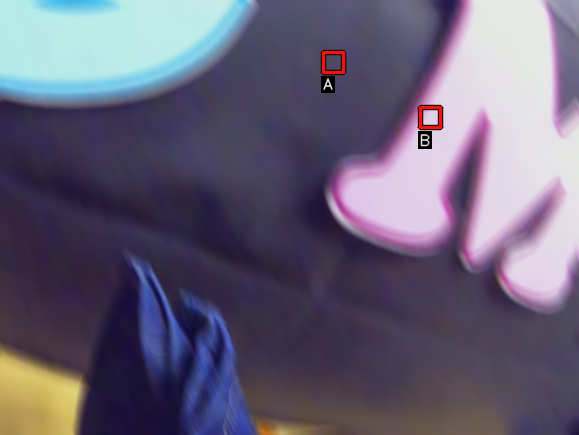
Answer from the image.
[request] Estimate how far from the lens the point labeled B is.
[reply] Roughly 30.1cm.
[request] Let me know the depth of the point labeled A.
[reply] Roughly 28.0cm.
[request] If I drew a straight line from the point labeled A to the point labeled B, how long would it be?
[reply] Roughly 9.1cm.
